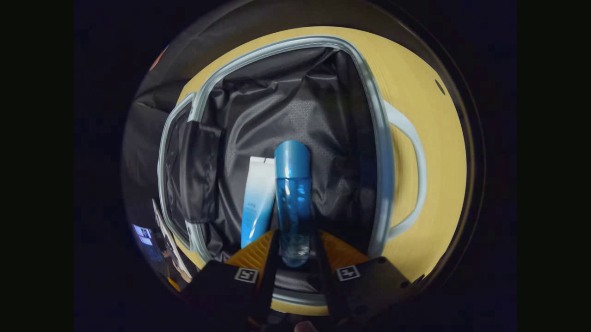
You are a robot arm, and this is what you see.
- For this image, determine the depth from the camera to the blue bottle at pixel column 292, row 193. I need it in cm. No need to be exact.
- Measured from the camera, the blue bottle at pixel column 292, row 193 is 14 cm away.
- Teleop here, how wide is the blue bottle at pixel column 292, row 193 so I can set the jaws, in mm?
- The blue bottle at pixel column 292, row 193 is approximately 34 mm in width.
